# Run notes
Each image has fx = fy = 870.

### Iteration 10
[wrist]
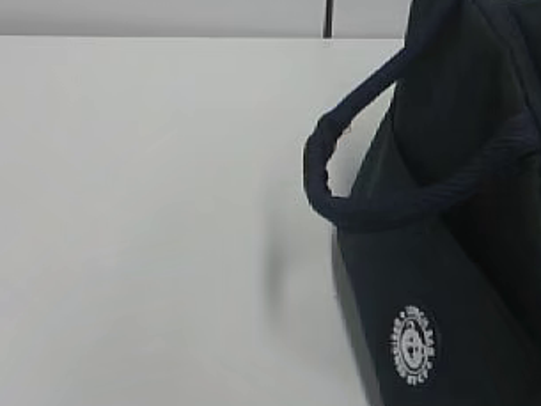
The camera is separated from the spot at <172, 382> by 452 millimetres.
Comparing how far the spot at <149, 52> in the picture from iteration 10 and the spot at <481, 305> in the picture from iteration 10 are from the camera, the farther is the spot at <149, 52> in the picture from iteration 10.

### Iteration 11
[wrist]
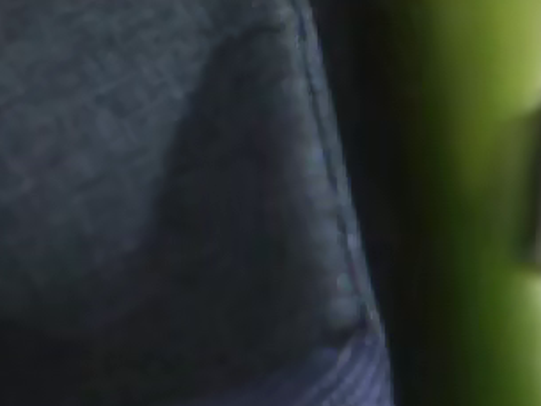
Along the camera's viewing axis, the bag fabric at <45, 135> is 120 millimetres out.
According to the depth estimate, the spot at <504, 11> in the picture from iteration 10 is 365 millimetres from the camera.

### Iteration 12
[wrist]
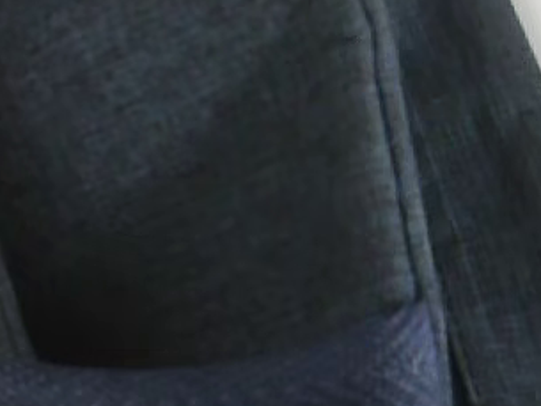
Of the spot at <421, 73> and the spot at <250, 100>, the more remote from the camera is the spot at <421, 73>.
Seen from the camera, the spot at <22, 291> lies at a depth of 150 millimetres.
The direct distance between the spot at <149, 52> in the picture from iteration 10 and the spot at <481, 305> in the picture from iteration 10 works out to 429 millimetres.
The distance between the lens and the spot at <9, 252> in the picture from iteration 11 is 122 millimetres.

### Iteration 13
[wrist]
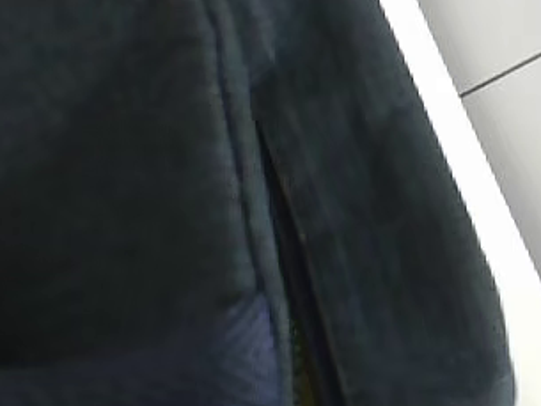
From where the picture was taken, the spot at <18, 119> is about 143 millimetres away.
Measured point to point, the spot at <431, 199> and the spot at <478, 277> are 21 millimetres apart.
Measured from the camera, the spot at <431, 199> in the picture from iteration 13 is 202 millimetres away.
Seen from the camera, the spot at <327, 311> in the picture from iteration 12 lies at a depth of 126 millimetres.
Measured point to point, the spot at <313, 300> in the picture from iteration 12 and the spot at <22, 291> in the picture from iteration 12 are 53 millimetres apart.
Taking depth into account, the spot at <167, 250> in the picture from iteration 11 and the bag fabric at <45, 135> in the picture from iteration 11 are 23 millimetres apart.
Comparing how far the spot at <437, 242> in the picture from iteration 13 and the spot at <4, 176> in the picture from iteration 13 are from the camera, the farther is the spot at <437, 242> in the picture from iteration 13.
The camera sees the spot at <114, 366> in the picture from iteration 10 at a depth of 460 millimetres.
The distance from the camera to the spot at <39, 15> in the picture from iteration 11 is 121 millimetres.
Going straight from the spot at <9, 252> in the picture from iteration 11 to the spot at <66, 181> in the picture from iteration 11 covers 13 millimetres.
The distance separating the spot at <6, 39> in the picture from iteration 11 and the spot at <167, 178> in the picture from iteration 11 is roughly 29 millimetres.
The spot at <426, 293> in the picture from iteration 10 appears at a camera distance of 390 millimetres.
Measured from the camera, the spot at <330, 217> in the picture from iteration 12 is 125 millimetres away.
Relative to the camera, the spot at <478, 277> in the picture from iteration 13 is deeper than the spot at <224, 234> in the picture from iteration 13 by 65 millimetres.
